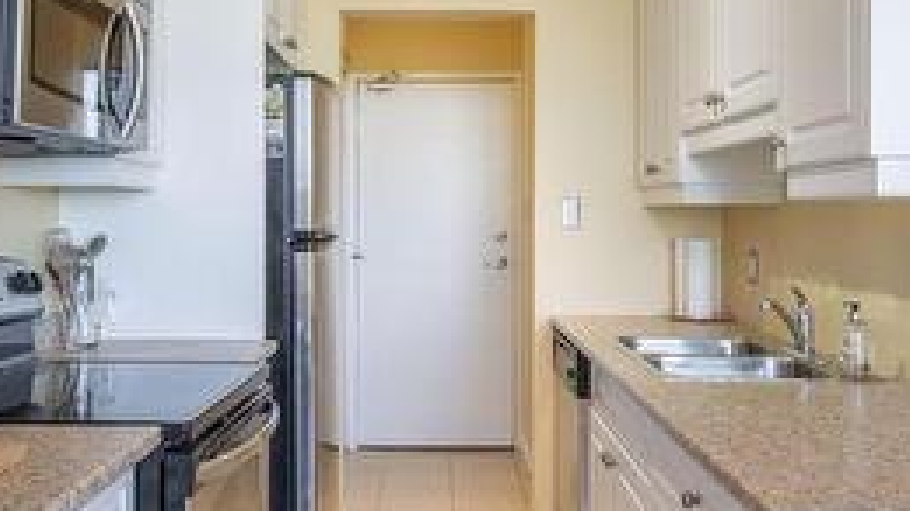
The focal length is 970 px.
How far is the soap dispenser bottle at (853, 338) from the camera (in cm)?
234.0
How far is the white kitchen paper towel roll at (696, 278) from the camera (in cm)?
352.9
